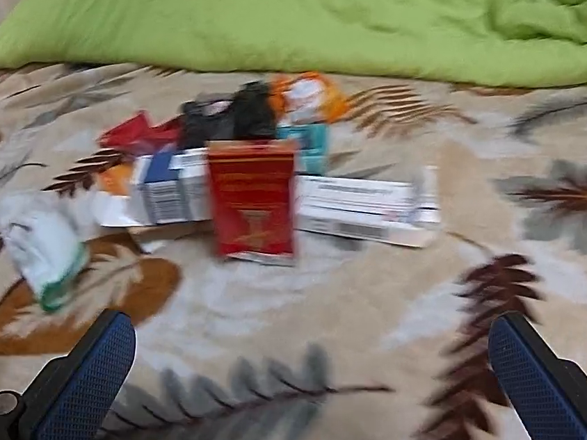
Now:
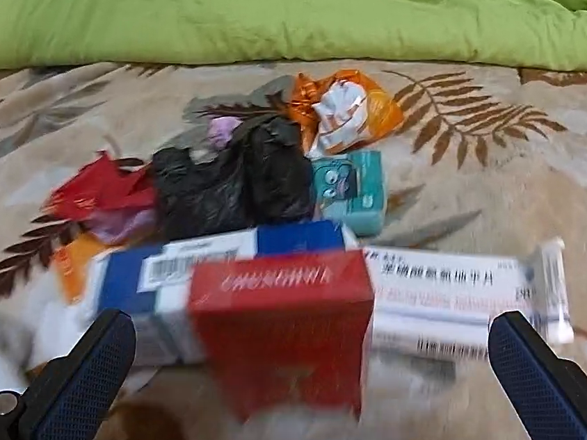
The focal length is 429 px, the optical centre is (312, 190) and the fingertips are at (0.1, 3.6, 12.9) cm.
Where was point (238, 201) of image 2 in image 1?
[232, 128]
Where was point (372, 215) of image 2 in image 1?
[318, 158]
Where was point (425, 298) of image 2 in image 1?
[345, 201]
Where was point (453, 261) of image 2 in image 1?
[366, 183]
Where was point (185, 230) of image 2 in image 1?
[199, 142]
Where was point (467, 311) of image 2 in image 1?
[371, 207]
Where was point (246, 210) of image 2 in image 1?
[236, 131]
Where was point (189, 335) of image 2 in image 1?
[196, 197]
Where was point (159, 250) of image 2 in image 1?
[182, 153]
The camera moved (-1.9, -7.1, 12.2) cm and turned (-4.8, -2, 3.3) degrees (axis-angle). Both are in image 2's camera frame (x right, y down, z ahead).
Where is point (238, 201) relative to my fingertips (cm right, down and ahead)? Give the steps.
In image 1: (232, 128)
Lens distortion: small
With the camera's turn undone = (232, 128) rotated by (4.8, 2, -3.3) degrees = (242, 96)
Parallax in y = 96 − 201 = -105 px
Pixels from centre = 96 − 190 = -94 px
Depth = (focal length × move down − pixels from centre × move ahead) / parallax = (429 × (-7.1) − (-94) × 12.2) / (-105) = (-3045.9 − (-1146.8)) / (-105) = -1899.1 / (-105) = 18.1 cm
Right of the camera = (x − centre x) × depth / focal length = (238 − 312) × 18.1 / 429 = -3.1 cm
Down from the camera = (y − centre y) × depth / focal length = (201 − 190) × 18.1 / 429 = 0.5 cm
From the fingertips = (right, down, depth) − fingertips = (-3.1, 0.5, 18.1) − (0.1, 3.6, 12.9) = (-3.2, -3.1, 5.2) cm
Between the fingers? no
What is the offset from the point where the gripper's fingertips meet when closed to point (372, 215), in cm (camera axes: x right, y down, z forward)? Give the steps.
In image 1: (318, 158)
Lens distortion: small
With the camera's turn undone = (318, 158) rotated by (4.8, 2, -3.3) degrees = (330, 121)
Parallax in y = 121 − 215 = -94 px
Pixels from centre = 121 − 190 = -69 px
Depth = (focal length × move down − pixels from centre × move ahead) / parallax = (429 × (-7.1) − (-69) × 12.2) / (-94) = (-3045.9 − (-841.8)) / (-94) = -2204.1 / (-94) = 23.4 cm
Right of the camera = (x − centre x) × depth / focal length = (372 − 312) × 23.4 / 429 = 3.3 cm
Down from the camera = (y − centre y) × depth / focal length = (215 − 190) × 23.4 / 429 = 1.4 cm
From the fingertips = (right, down, depth) − fingertips = (3.3, 1.4, 23.4) − (0.1, 3.6, 12.9) = (3.2, -2.2, 10.5) cm
Between the fingers? no
